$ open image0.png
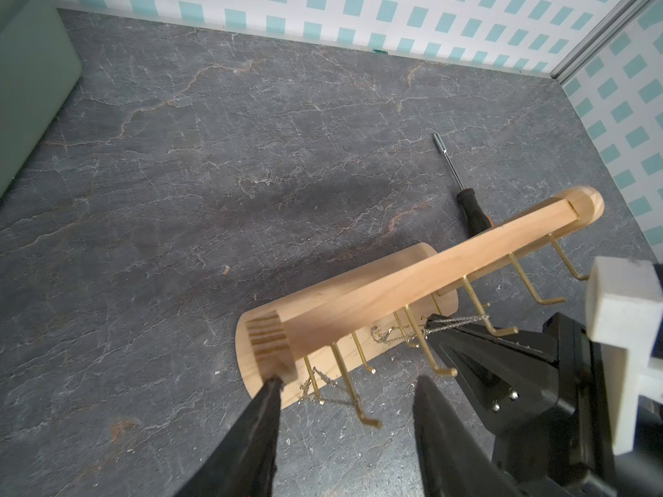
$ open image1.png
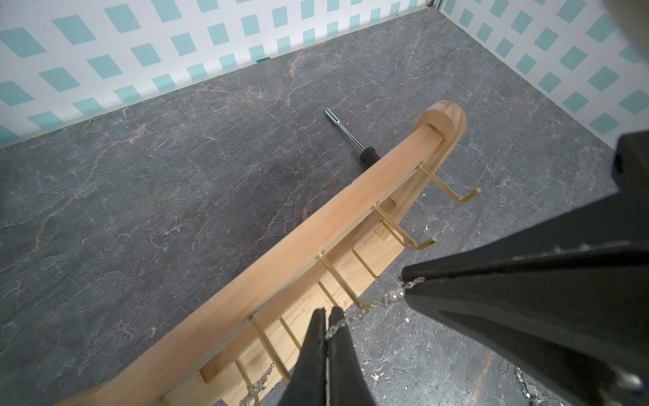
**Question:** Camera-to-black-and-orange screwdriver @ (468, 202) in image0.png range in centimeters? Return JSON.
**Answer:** {"answer_cm": 38.0}

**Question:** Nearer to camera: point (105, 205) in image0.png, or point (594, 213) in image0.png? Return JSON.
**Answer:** {"answer": "point (594, 213) in image0.png"}

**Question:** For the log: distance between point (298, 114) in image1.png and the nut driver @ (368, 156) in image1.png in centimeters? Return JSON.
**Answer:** {"answer_cm": 14.3}

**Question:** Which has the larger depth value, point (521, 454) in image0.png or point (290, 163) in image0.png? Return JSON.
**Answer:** {"answer": "point (290, 163) in image0.png"}

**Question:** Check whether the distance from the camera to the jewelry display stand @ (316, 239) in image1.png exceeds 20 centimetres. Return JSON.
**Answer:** {"answer": false}

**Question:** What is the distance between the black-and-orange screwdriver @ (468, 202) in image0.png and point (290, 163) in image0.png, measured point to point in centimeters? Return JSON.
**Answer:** {"answer_cm": 24.8}

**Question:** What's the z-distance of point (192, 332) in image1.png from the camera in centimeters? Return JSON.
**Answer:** {"answer_cm": 9.2}

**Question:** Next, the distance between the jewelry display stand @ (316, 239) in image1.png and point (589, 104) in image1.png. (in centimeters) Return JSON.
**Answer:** {"answer_cm": 63.8}

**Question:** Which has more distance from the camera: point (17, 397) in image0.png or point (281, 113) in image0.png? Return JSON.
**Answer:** {"answer": "point (281, 113) in image0.png"}

